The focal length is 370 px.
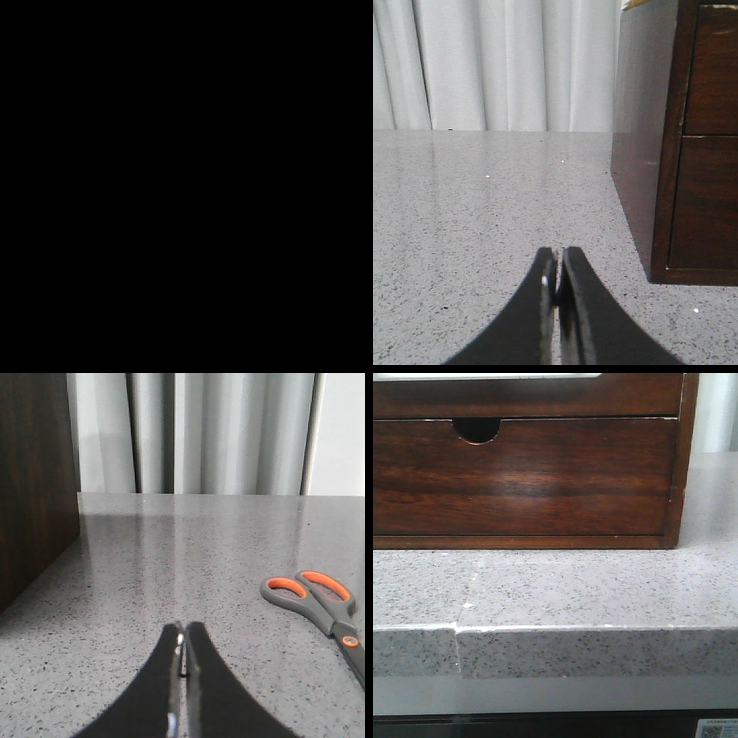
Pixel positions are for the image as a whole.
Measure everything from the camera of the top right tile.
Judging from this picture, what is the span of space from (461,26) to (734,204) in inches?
23.27

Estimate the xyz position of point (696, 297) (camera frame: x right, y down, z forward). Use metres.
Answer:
(0.102, 0.083, 0.275)

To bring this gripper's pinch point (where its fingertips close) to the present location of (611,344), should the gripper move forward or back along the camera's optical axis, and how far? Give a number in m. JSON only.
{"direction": "back", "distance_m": 0.050}

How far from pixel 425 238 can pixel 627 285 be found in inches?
7.46

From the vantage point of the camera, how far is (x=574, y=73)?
709 mm

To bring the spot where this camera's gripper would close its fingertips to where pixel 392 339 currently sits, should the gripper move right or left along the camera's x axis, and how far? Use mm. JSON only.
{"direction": "left", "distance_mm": 101}

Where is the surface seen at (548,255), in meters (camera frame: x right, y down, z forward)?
(-0.002, 0.020, 0.105)

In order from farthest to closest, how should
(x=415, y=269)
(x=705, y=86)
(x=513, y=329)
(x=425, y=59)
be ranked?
(x=425, y=59) → (x=415, y=269) → (x=705, y=86) → (x=513, y=329)

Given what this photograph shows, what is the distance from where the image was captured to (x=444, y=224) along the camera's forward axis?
14.95 inches

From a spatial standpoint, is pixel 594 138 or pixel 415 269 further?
pixel 594 138

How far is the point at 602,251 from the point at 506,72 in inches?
19.06

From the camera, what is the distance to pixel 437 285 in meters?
0.29

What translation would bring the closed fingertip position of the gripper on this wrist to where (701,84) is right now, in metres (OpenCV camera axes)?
(0.092, -0.091, 0.119)

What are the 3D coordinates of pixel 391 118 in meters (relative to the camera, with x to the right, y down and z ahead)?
(-0.328, -0.129, 0.754)

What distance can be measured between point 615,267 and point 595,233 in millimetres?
56

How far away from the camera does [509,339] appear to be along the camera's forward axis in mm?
68

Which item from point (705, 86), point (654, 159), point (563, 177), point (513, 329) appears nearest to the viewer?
point (513, 329)

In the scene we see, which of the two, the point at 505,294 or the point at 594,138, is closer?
the point at 505,294

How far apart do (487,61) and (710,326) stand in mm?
613

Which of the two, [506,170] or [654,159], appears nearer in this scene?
[654,159]

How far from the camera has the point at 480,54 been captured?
0.71 meters

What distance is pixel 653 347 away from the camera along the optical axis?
6.7cm

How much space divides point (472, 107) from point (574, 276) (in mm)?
686

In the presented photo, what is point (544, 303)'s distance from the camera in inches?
3.22

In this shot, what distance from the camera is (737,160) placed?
0.826 ft

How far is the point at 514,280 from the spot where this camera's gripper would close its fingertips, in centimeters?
18.5

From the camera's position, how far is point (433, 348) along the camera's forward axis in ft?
0.76
